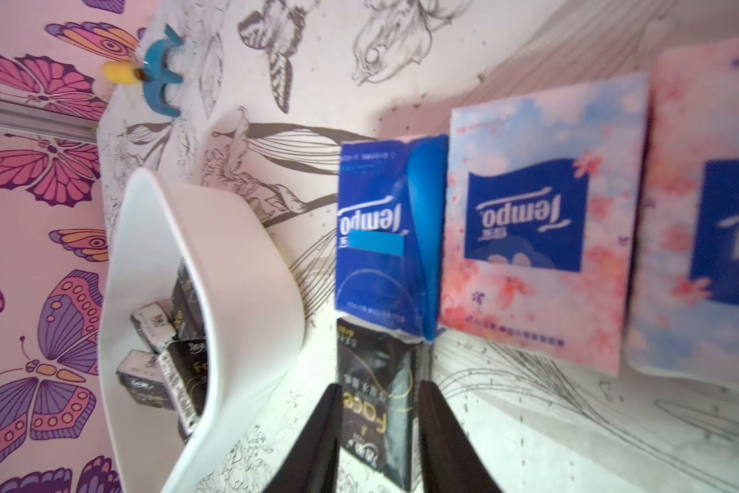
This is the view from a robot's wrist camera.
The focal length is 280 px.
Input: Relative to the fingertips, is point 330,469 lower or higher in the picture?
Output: lower
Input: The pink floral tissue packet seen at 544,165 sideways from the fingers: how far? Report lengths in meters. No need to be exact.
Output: 0.05 to the right
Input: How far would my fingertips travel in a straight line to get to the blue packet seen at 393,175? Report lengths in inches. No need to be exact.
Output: 3
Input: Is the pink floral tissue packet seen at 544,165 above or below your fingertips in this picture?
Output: above
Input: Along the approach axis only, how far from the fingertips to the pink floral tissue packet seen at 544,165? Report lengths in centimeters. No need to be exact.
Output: 2
